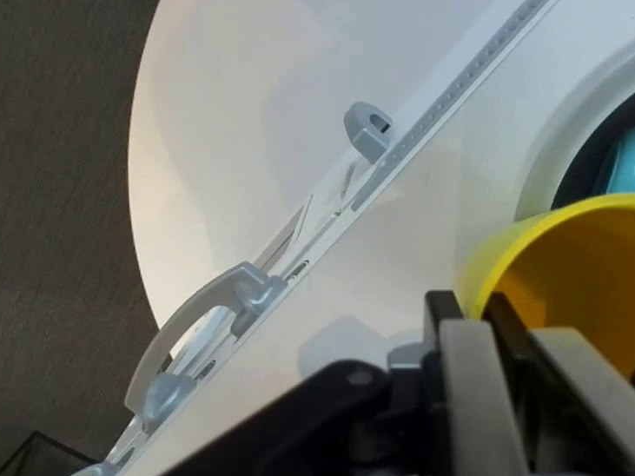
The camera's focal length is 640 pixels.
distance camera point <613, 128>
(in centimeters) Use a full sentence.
Point <613, 128> sits 22.7 centimeters from the camera.
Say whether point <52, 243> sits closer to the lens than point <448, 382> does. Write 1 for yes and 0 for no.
0
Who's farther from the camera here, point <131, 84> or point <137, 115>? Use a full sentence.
Of point <131, 84> and point <137, 115>, the more distant from the viewpoint is point <131, 84>.
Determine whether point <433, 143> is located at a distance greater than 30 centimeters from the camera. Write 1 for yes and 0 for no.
0
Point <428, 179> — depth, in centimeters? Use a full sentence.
In camera coordinates, point <428, 179> has a depth of 22.6 centimeters.
